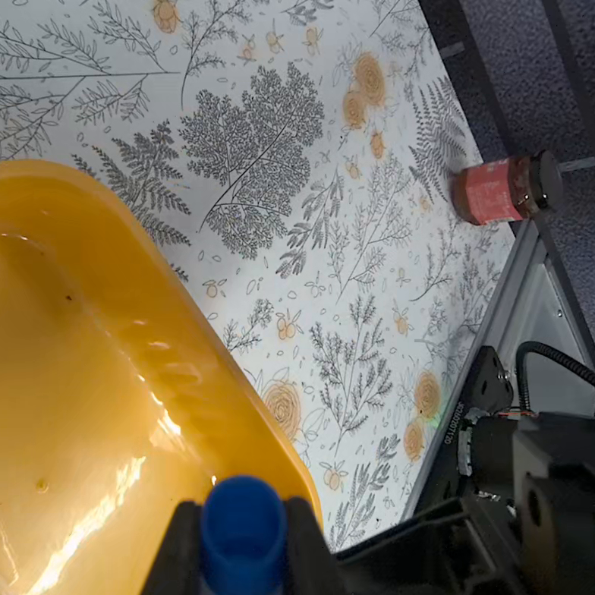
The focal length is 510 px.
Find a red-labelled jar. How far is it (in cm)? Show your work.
Pixel: (502, 190)
Edge pixels: (451, 201), (560, 180)
Span in pixels = √((560 − 451)² + (201 − 180)²) = 111 px
Real span ≈ 9.7 cm
Depth = focal length × real span / span in pixels = 510 × 9.7 / 111 = 44.6 cm
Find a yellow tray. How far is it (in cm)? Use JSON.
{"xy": [7, 326], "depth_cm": 22.6}
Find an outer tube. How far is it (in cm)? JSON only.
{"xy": [244, 520], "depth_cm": 8.4}
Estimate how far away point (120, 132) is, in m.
0.270
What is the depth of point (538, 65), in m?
0.563
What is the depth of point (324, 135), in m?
0.365
